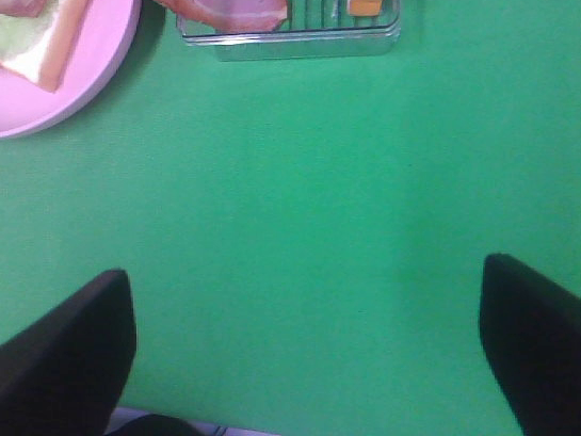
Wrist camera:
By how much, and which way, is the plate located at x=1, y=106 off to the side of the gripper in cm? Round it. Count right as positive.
-20
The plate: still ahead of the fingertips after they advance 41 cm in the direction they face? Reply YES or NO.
NO.
